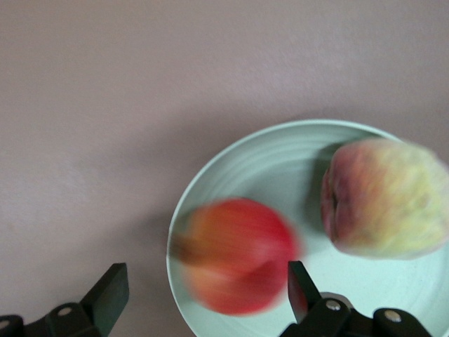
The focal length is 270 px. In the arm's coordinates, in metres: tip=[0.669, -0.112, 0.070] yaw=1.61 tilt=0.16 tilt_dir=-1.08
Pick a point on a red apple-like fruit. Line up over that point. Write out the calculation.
Red apple-like fruit: pixel (238, 254)
Going straight down, the gripper lands at: (212, 256)
Offset right in the picture ≈ 0.017 m
Offset up in the picture ≈ 0.003 m
Picture right, in the arm's axes = (cos(yaw), sin(yaw)) = (cos(1.61), sin(1.61)) = (-0.039, 0.999)
Picture up, in the arm's axes = (-sin(yaw), cos(yaw)) = (-0.999, -0.039)
Move = offset right · picture right + offset up · picture up = 0.017 · (-0.039, 0.999) + 0.003 · (-0.999, -0.039) = (-0.004, 0.017) m
Target = tip + move = (0.669, -0.112) + (-0.004, 0.017) = (0.665, -0.095) m
Length of the move = √((-0.004)² + 0.017²) = 0.017 m
Lined up to begin with (within 0.02 m)? 0.017 < 0.02, so yes
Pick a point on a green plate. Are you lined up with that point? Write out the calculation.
Green plate: pixel (280, 158)
Going straight down, the gripper lands at: (212, 256)
Offset right in the picture ≈ 0.044 m
Offset up in the picture ≈ 0.059 m
Picture right, in the arm's axes = (cos(yaw), sin(yaw)) = (cos(1.61), sin(1.61)) = (-0.039, 0.999)
Picture up, in the arm's axes = (-sin(yaw), cos(yaw)) = (-0.999, -0.039)
Move = offset right · picture right + offset up · picture up = 0.044 · (-0.039, 0.999) + 0.059 · (-0.999, -0.039) = (-0.061, 0.042) m
Target = tip + move = (0.669, -0.112) + (-0.061, 0.042) = (0.608, -0.070) m
Length of the move = √((-0.061)² + 0.042²) = 0.074 m
Lined up (within 0.02 m)? 0.074 ≥ 0.02, so no
